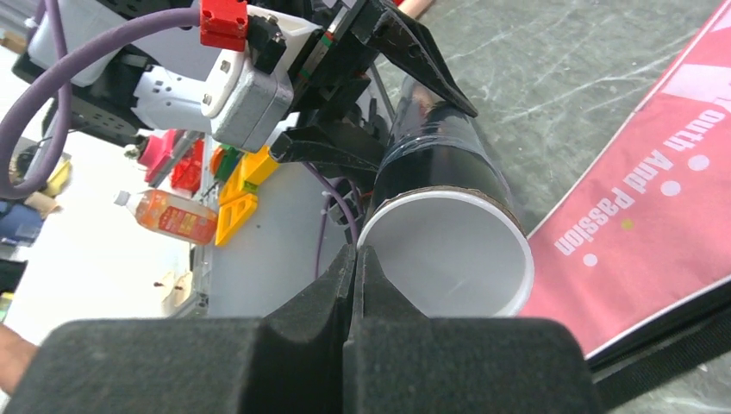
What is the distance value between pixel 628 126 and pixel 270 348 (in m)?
0.369

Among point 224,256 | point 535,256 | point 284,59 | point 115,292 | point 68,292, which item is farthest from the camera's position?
point 115,292

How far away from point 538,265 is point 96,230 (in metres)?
2.527

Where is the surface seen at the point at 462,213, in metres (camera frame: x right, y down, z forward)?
(0.032, 0.003, 0.131)

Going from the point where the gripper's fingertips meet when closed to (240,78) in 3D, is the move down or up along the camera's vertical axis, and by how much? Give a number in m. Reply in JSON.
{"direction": "up", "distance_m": 0.077}

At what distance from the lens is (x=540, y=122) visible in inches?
15.58

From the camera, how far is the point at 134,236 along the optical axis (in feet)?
7.390

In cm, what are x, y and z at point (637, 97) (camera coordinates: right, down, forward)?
(24.3, -9.9, 33.9)

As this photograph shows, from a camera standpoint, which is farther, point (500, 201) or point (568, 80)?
point (568, 80)

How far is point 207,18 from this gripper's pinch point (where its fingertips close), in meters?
0.112

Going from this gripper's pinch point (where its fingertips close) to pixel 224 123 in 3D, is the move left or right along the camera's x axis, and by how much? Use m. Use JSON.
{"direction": "left", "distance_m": 0.064}

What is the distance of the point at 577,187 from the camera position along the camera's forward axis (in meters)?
0.324

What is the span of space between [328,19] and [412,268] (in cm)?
16.0

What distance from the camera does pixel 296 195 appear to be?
2.181ft

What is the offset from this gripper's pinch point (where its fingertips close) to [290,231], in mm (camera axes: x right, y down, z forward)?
(-132, 26, 484)

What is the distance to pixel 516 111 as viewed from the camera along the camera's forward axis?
1.382ft

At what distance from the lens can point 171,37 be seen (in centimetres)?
58.9

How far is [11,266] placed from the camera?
1.917 meters

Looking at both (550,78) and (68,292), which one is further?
(68,292)

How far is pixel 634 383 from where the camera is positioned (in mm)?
265

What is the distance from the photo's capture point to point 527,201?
0.373 meters

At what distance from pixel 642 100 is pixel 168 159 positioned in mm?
1297

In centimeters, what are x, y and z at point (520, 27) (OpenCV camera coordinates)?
(18.5, -22.3, 46.5)

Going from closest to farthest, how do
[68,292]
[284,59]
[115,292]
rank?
[284,59]
[68,292]
[115,292]

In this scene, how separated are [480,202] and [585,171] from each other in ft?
0.819

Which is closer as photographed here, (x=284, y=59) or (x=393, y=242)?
(x=393, y=242)

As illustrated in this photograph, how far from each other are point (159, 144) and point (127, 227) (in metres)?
1.281
